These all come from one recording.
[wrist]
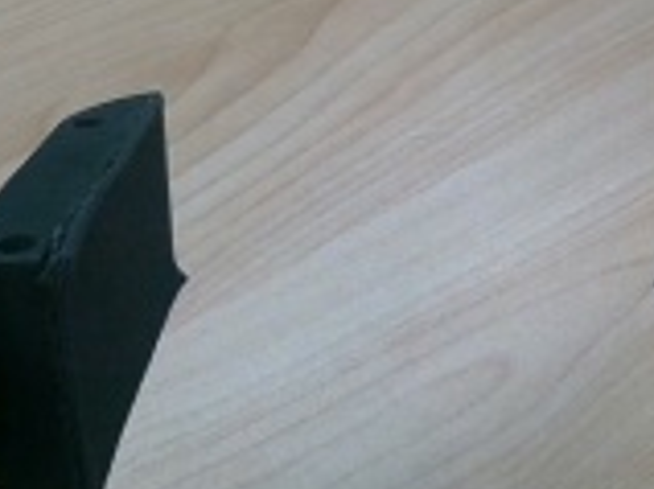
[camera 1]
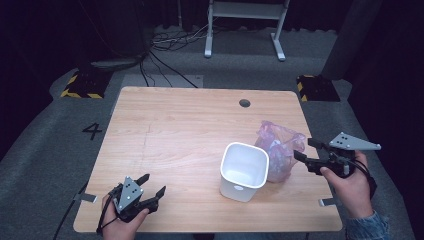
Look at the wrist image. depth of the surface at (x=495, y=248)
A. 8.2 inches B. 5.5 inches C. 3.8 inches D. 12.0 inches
A

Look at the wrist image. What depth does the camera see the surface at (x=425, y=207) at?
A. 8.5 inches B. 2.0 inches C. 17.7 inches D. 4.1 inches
A

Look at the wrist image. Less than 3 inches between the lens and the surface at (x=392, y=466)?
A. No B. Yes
A

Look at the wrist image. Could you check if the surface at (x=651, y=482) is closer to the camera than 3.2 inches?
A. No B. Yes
A

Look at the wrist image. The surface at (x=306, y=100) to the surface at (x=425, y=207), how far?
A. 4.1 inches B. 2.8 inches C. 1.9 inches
C

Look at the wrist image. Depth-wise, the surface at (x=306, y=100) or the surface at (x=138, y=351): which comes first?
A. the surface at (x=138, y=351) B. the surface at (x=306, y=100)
A

